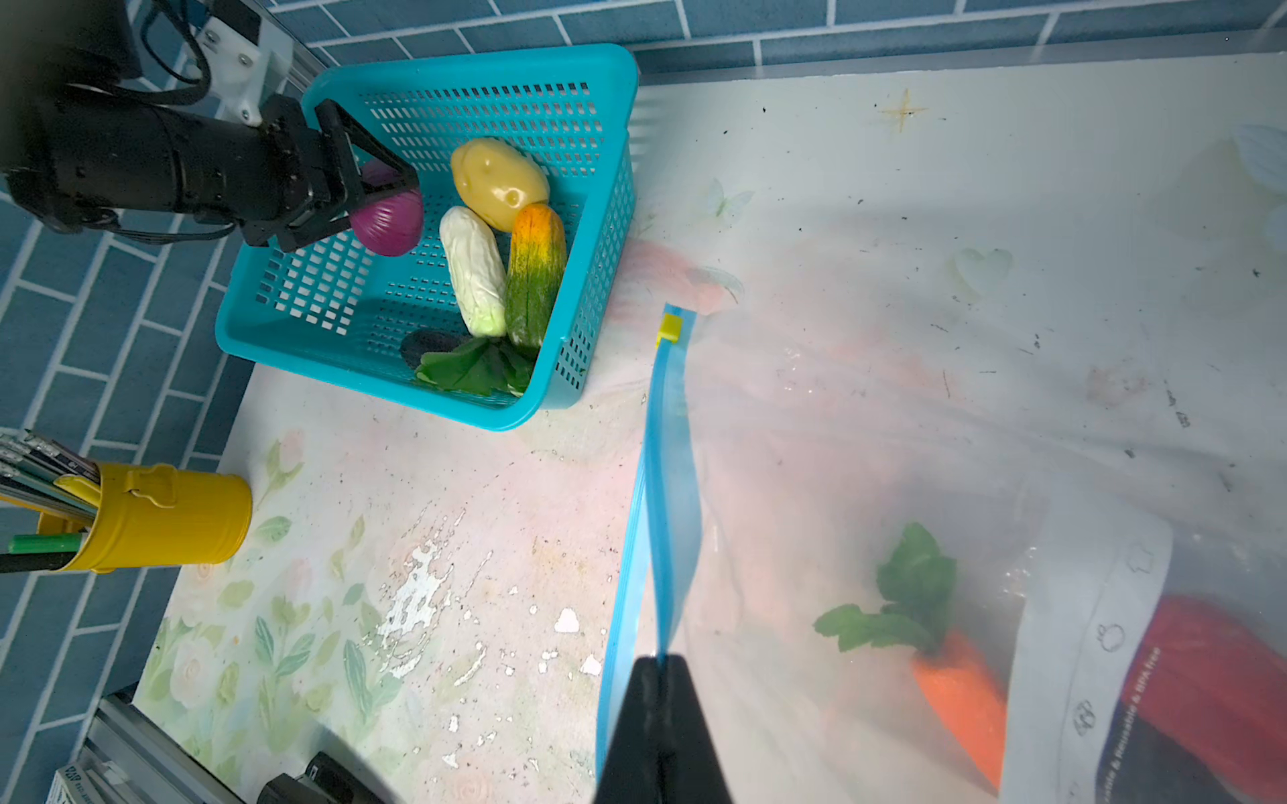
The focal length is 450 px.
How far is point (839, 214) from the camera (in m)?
0.352
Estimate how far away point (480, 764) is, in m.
0.353
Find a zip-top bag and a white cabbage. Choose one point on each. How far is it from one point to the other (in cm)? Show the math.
Zip-top bag: at (869, 417), depth ≈ 31.6 cm
White cabbage: at (474, 273), depth ≈ 39.9 cm
Offset in the image plane ≈ 33.1 cm
Depth offset = 39.9 − 31.6 = 8.3 cm
Total distance = √(offset in the image plane² + depth offset²) = √(33.1² + 8.3²) = 34.1 cm
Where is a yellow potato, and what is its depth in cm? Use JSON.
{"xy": [497, 182], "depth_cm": 39.9}
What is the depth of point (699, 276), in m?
0.379
